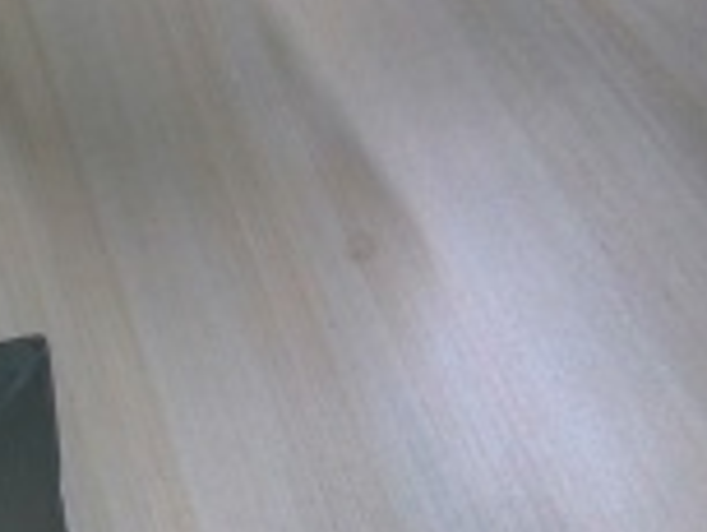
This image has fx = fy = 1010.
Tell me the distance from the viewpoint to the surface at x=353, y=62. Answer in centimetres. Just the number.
20.8

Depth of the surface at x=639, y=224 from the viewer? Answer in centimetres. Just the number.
18.1

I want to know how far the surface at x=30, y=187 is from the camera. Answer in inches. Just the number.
7.7

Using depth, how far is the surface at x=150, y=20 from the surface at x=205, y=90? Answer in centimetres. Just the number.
2.5

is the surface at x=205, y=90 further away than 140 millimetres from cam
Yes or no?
Yes.

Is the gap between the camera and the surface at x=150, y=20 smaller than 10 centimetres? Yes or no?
No.

